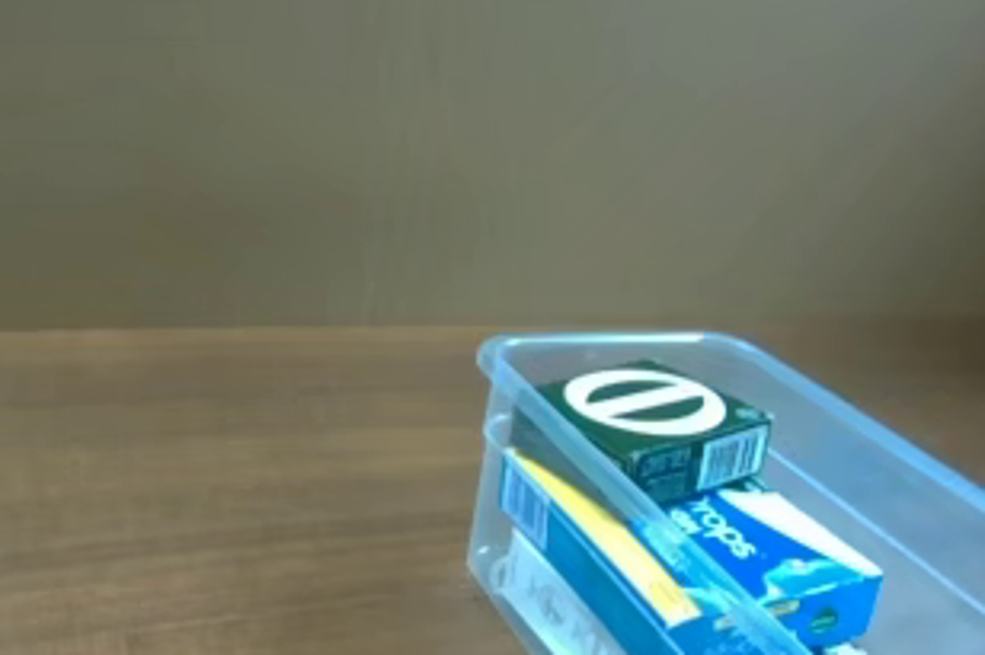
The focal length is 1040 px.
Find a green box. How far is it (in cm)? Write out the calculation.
Pixel: (682, 432)
Endpoints: (554, 384), (751, 475)
Span in pixels = sqrt((751 - 554)**2 + (475 - 384)**2) = 217 px
Actual span ~ 7.6 cm
Depth = focal length * actual span / span in pixels = 1040 * 7.6 / 217 = 36.4 cm
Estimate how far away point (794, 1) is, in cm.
64.4
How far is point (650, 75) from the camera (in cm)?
64.1
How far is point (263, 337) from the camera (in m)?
0.633
